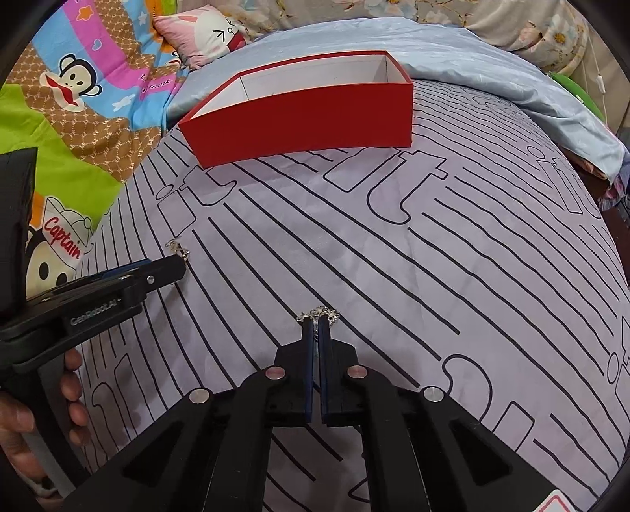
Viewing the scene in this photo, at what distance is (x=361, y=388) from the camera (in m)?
0.069

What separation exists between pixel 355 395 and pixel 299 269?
0.098 m

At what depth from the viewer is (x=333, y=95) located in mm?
163

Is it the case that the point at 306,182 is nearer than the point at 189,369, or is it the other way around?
the point at 189,369

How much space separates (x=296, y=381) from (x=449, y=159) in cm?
21.3

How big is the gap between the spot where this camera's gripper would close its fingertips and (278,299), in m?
0.034

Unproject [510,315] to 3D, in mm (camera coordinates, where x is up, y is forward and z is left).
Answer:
(-30, 111, -117)

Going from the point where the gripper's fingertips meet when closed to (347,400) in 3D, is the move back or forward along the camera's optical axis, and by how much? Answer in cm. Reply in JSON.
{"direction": "back", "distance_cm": 6.2}

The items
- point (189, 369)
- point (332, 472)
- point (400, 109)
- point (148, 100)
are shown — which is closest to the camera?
point (332, 472)

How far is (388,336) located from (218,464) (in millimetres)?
106

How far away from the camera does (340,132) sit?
0.196 metres

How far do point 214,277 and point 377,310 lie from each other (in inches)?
4.48

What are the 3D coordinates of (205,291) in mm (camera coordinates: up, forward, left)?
(-19, 161, 79)

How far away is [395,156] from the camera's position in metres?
0.192

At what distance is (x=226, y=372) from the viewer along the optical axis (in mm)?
129

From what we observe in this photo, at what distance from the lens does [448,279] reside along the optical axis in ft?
0.434

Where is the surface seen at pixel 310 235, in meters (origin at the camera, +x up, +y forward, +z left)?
(0.020, 0.167, 0.004)

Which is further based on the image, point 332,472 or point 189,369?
point 189,369

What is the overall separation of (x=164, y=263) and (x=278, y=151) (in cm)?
15.1

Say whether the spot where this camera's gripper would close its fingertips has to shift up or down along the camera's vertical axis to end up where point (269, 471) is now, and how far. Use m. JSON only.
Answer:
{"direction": "down", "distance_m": 0.073}

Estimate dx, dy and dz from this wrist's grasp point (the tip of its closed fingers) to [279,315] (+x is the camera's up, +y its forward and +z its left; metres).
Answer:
(0.007, 0.013, 0.023)

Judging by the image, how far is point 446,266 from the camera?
5.37 inches

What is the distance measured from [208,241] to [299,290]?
9.2cm

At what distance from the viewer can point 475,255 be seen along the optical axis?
135 millimetres

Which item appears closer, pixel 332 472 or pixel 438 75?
pixel 332 472

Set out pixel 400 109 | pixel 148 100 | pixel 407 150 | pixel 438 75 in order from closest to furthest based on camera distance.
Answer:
pixel 400 109, pixel 407 150, pixel 438 75, pixel 148 100

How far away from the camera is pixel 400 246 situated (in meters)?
0.150
